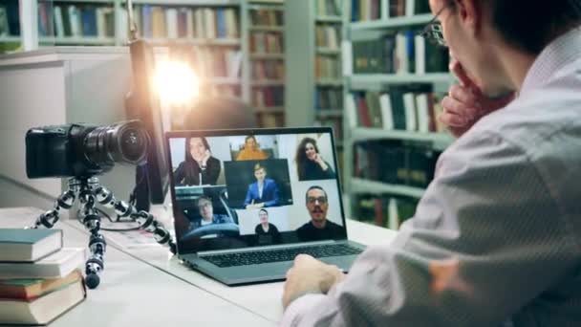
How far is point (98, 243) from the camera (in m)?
1.518
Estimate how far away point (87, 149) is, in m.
1.477
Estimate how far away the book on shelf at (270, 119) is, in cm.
655.1
